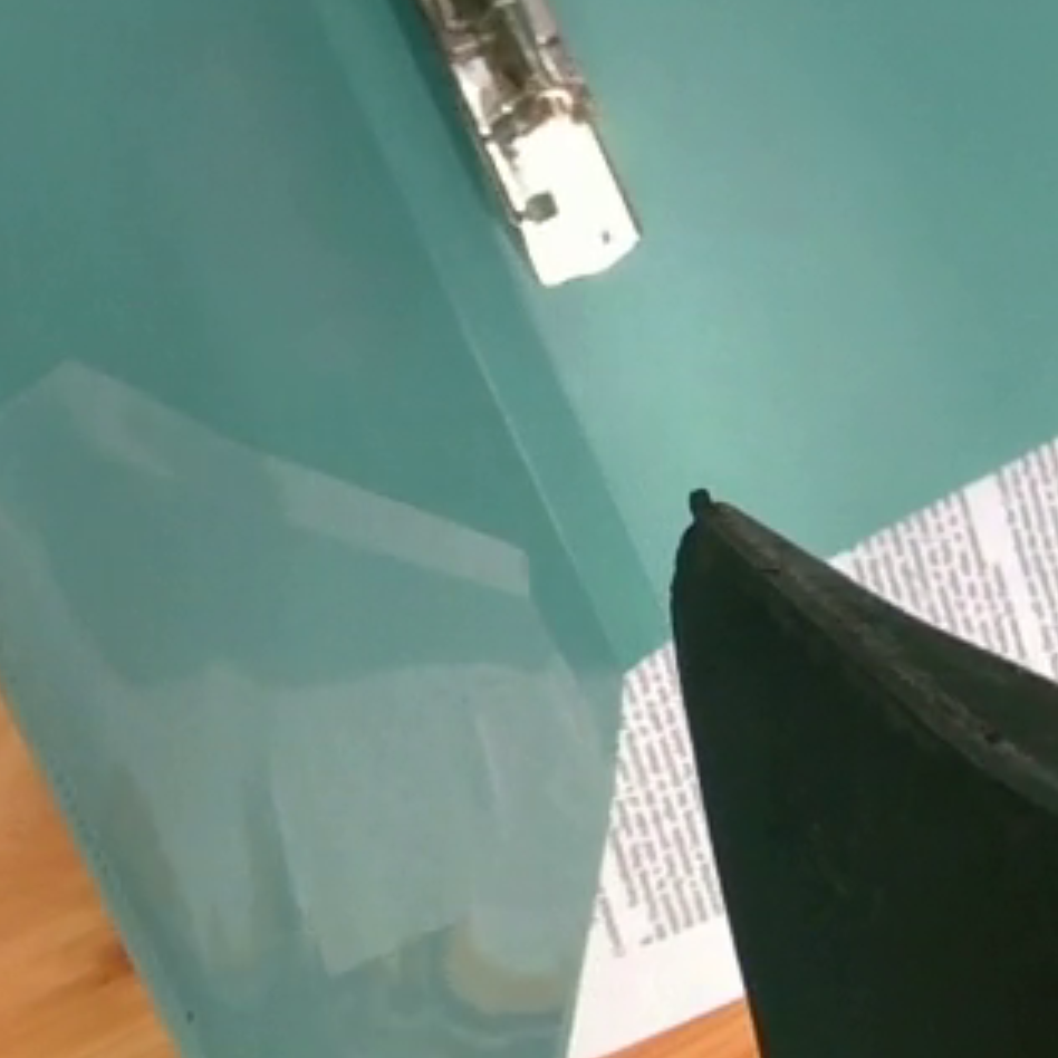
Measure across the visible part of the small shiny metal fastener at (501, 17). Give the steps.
Physical span ≈ 2.9 cm
Edges: (436, 45), (544, 0)
Span in the image = √((544 − 436)² + (45 − 0)²) = 117 px
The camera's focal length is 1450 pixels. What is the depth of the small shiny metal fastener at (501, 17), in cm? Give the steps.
Distance = focal length × physical span ÷ span in the image = 1450 × 2.9 ÷ 117 = 35.9 cm
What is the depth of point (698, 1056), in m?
0.41
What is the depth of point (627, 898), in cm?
40.1
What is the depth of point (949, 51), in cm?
38.9
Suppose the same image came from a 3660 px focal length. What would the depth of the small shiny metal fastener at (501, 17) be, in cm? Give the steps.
Distance = focal length × physical span ÷ span in the image = 3660 × 2.9 ÷ 117 = 90.7 cm
